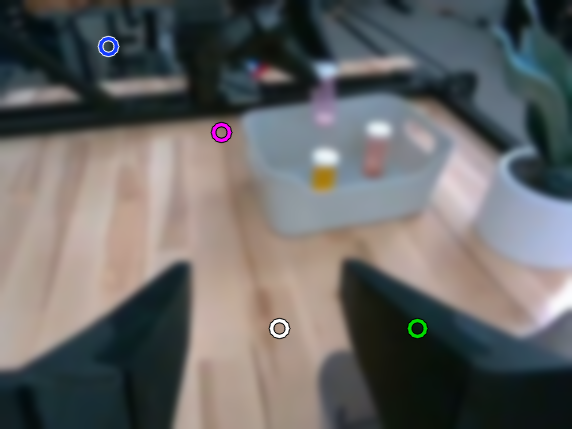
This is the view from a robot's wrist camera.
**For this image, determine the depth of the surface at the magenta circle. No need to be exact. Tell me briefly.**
60 cm or so.

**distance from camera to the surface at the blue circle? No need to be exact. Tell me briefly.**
247 cm from the camera.

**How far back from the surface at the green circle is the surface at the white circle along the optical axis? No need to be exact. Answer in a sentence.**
It's 27 cm farther away.

